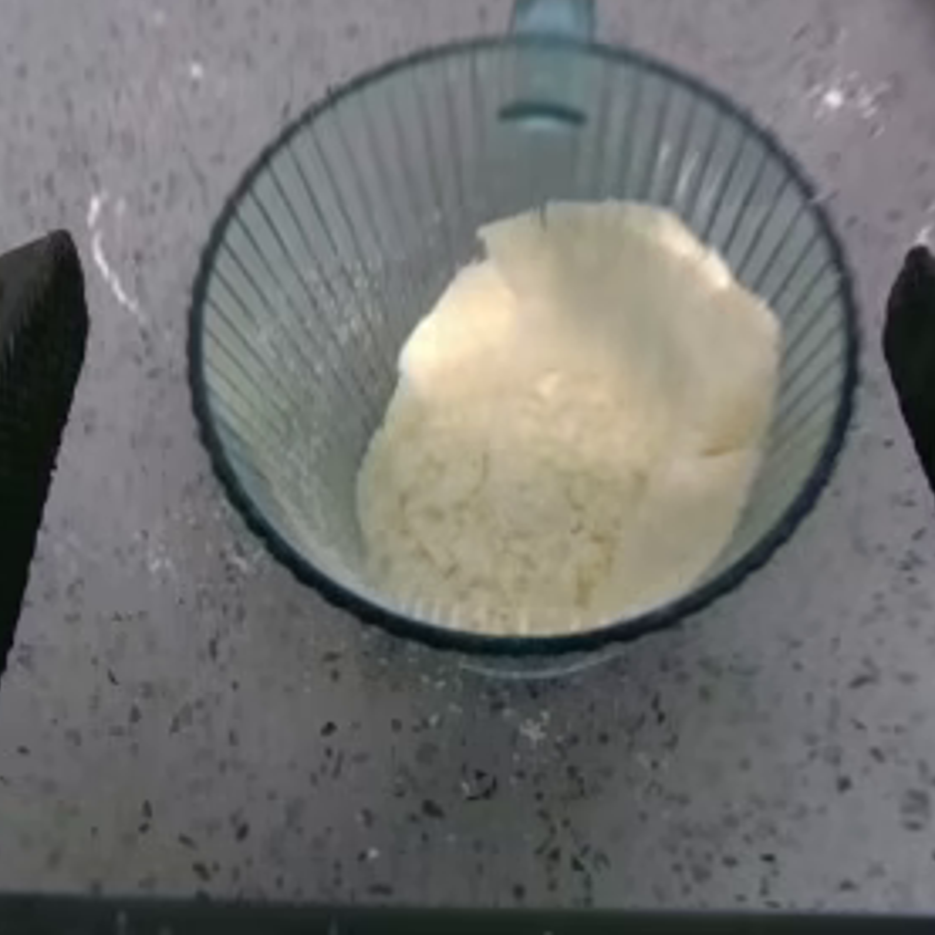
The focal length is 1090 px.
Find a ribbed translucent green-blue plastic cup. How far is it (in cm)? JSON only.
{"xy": [531, 119], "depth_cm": 16.5}
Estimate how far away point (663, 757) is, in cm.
21.4
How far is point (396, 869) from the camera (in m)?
0.211
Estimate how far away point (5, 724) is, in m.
0.232
